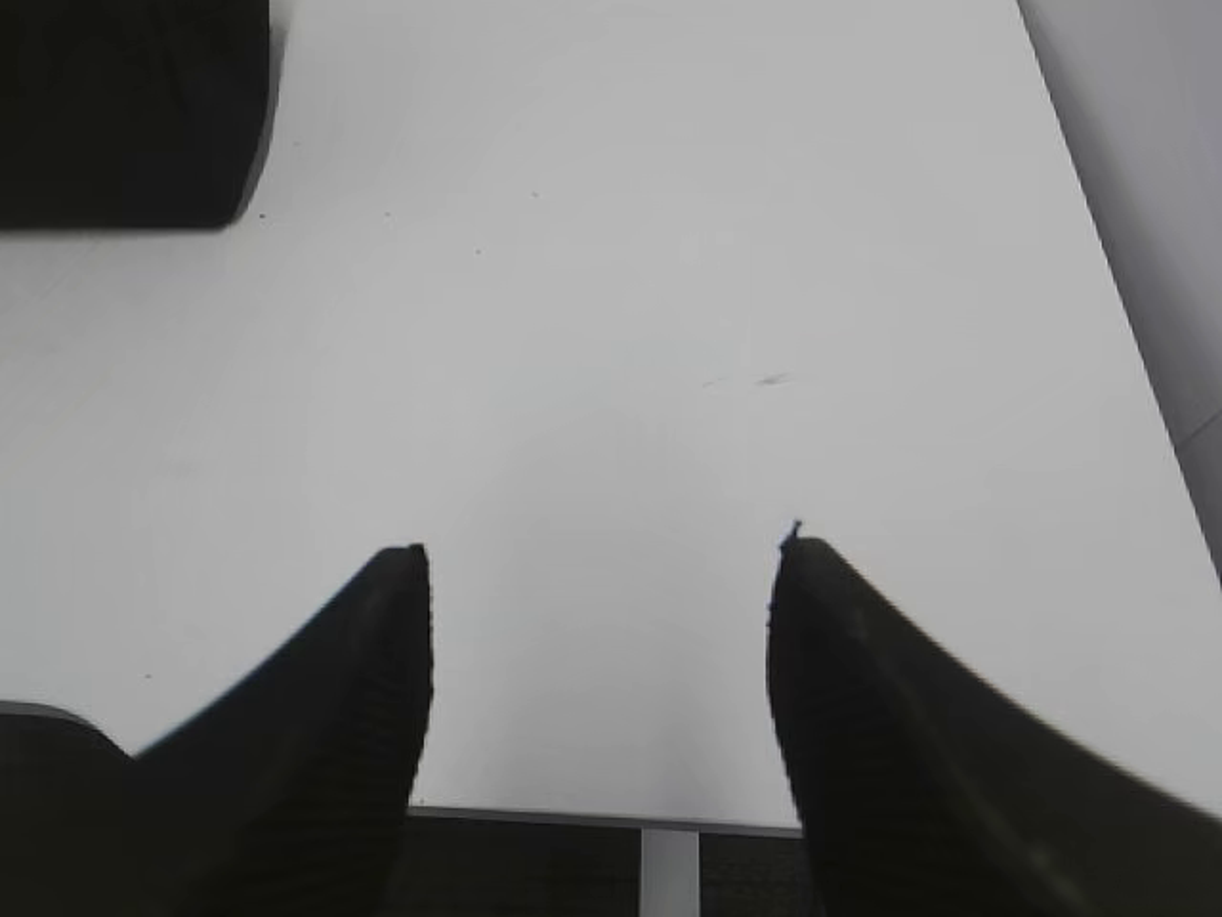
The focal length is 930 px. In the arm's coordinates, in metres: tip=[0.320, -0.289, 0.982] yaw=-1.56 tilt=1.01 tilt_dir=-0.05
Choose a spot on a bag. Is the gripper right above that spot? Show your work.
Bag: at (125, 106)
Spot straight below the gripper: (531, 866)
Gap right in the image: about -0.164 m
Gap up in the image: about 0.257 m
Image right, in the arm's axes = (cos(yaw), sin(yaw)) = (cos(-1.56), sin(-1.56)) = (0.011, -1.000)
Image up, in the arm's axes = (-sin(yaw), cos(yaw)) = (1.000, 0.011)
Move = gap right * image right + gap up * image up = -0.164 * (0.011, -1.000) + 0.257 * (1.000, 0.011) = (0.255, 0.167) m
Goal = tip + move = (0.320, -0.289) + (0.255, 0.167) = (0.575, -0.122) m
Distance to move = sqrt(0.255^2 + 0.167^2) = 0.305 m
Lined up (within 0.02 m)? 0.305 >= 0.02, so no
